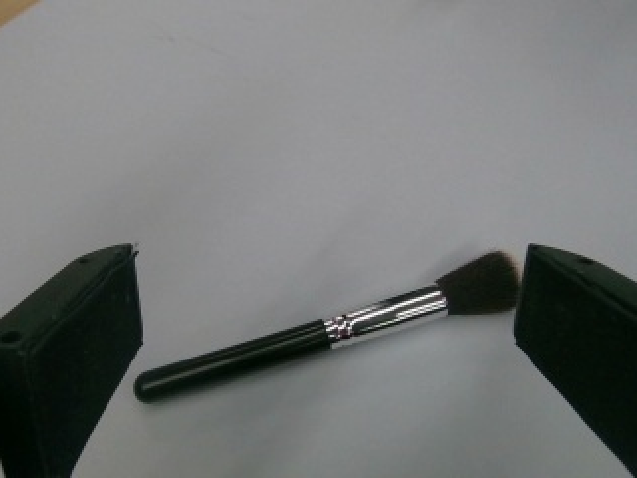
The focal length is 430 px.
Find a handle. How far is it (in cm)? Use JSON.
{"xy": [299, 341], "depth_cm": 15.9}
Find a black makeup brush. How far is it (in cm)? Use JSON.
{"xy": [476, 289], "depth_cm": 15.7}
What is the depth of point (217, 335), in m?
0.171
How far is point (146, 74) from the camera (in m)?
0.237
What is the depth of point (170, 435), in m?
0.157
